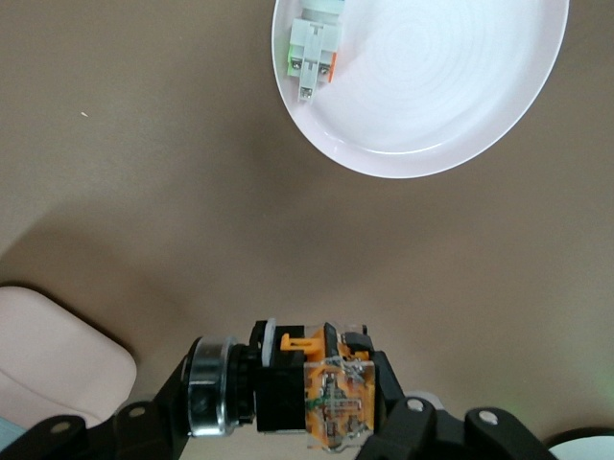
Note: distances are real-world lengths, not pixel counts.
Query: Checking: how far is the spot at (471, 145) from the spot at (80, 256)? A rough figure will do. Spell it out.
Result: Three hundred ninety-one millimetres
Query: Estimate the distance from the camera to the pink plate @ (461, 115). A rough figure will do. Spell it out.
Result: Two hundred seventy-eight millimetres
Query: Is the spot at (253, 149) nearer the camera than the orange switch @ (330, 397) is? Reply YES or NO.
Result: NO
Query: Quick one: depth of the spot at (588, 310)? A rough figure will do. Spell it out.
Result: Three hundred eighty-one millimetres
